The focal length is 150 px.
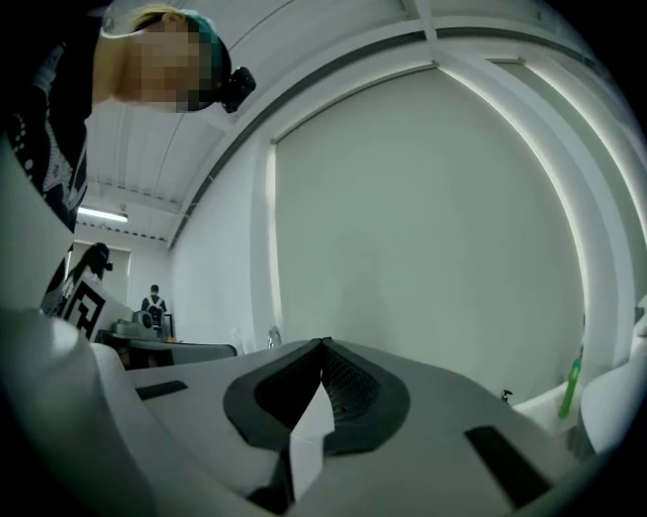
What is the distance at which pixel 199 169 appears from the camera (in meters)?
1.493

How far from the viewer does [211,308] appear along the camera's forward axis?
1017 mm

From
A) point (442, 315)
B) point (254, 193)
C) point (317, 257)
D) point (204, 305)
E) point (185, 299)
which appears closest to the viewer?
point (442, 315)

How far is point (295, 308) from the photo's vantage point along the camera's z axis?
81.0cm

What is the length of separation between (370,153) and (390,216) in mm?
401

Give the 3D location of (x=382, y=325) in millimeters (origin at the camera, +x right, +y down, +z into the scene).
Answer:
(240, 275, 581)

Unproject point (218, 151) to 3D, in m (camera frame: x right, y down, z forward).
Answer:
(-1.154, -1.176, 1.268)

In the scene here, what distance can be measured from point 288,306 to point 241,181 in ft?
3.365

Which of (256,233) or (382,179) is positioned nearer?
(382,179)

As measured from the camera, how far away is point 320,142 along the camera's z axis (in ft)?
3.025

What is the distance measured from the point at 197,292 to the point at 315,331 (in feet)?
4.322

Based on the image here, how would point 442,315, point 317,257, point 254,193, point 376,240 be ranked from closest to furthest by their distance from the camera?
point 442,315, point 376,240, point 317,257, point 254,193

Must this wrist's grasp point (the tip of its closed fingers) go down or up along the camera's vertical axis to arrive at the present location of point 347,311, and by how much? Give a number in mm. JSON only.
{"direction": "down", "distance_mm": 183}

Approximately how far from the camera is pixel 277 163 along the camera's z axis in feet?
3.717

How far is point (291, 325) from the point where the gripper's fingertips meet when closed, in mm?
789

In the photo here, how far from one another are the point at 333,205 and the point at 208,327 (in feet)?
4.410

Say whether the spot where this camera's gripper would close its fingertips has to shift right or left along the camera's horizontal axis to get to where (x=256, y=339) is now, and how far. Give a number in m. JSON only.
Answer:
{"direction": "left", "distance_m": 0.339}

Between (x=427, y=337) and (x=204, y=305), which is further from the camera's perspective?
(x=204, y=305)

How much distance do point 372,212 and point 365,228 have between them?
0.276 feet

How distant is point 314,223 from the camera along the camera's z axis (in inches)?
32.82

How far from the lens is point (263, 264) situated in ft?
2.830

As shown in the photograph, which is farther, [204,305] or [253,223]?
[204,305]

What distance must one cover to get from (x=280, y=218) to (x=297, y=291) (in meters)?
0.501

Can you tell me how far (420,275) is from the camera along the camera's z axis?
541 millimetres

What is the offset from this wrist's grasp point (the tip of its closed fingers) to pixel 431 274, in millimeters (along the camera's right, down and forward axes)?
(418, 4, 413)

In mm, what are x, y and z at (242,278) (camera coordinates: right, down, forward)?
(-471, 108, 809)

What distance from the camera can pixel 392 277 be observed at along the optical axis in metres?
0.593
